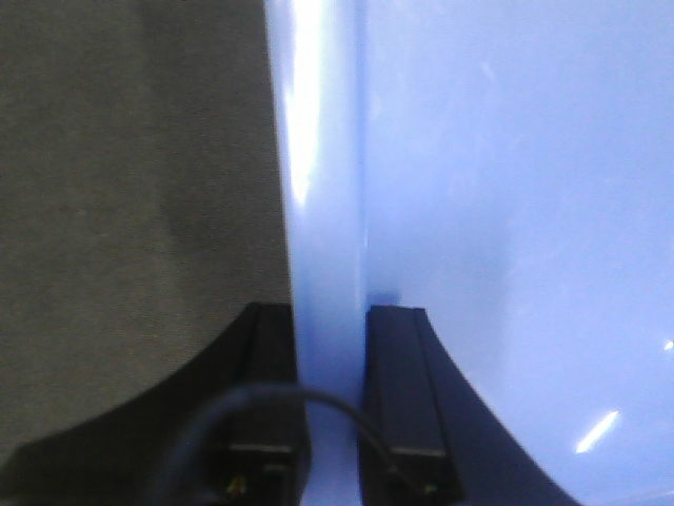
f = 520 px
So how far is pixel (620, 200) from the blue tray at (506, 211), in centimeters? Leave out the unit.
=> 3.1
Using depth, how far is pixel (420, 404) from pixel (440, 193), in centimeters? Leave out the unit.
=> 7.1
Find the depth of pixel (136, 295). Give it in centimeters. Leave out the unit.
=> 28.6
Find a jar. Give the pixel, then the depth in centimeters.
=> not visible
